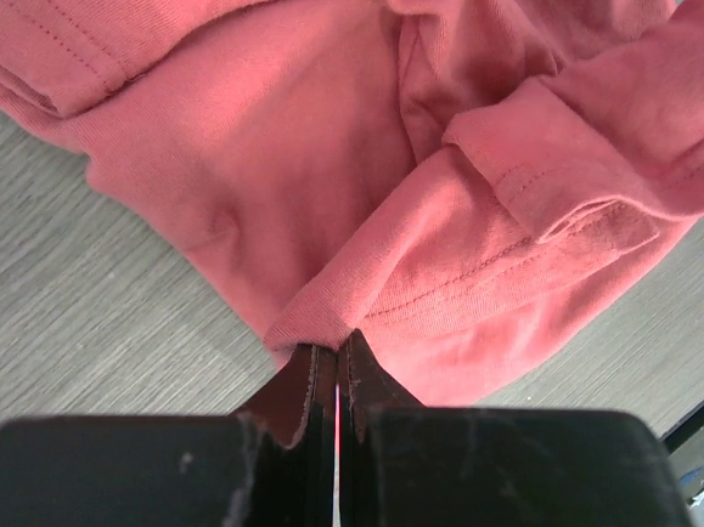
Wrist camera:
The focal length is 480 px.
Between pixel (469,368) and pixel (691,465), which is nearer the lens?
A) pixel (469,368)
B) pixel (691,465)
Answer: A) pixel (469,368)
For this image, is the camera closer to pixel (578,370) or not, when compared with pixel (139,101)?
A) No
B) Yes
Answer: A) No
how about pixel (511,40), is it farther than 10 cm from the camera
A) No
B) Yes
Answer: B) Yes
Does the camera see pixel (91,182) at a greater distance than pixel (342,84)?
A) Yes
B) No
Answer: B) No
